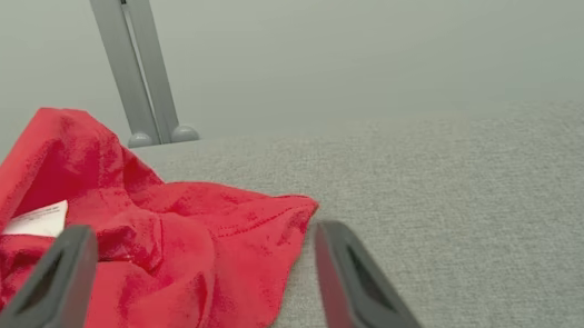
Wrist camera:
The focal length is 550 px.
farther from lens, the surface at (540,108) or the surface at (520,226): the surface at (540,108)
the surface at (393,78) camera depth: 0.758 m
farther target (the surface at (565,244), the surface at (186,244)): the surface at (565,244)
the surface at (557,85) observed depth: 0.770 m
measured distance the surface at (565,244) to the surface at (517,231): 0.021 m
depth at the surface at (517,231): 0.292 m
